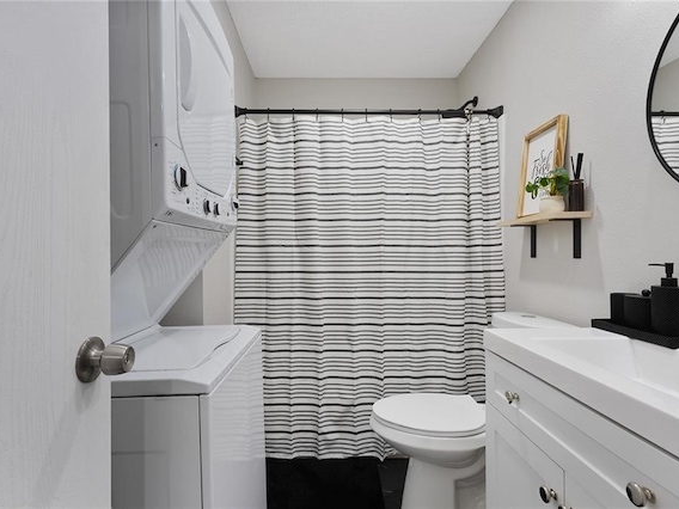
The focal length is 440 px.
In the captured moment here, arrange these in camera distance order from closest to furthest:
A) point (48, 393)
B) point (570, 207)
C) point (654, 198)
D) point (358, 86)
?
point (48, 393)
point (654, 198)
point (570, 207)
point (358, 86)

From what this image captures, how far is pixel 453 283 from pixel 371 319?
0.49 metres

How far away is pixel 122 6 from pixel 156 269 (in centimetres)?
67

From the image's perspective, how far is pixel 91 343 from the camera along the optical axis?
1.99 ft

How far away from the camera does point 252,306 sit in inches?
91.8

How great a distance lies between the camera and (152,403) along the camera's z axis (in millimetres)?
1027

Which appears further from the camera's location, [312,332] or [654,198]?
[312,332]

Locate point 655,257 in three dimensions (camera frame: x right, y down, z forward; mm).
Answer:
(990, 9, 1375)

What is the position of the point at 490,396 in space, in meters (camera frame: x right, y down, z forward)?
(0.48, 0.45, 1.38)

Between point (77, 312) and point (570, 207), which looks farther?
point (570, 207)

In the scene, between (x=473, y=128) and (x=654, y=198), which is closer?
(x=654, y=198)

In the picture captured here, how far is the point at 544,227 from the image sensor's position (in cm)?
204

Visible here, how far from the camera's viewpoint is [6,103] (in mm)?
441

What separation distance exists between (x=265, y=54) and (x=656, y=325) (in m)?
2.67

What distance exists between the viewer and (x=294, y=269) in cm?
236

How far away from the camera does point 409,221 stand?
94.1 inches

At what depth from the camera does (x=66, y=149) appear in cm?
55

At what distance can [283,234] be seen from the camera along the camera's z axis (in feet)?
7.70

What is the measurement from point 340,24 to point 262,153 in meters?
0.91

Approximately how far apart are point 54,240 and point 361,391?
2074 mm

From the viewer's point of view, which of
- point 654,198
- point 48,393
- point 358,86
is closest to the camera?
point 48,393

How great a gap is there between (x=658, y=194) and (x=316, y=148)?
5.10ft

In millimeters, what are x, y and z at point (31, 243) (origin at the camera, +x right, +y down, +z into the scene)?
(-338, -12, 480)
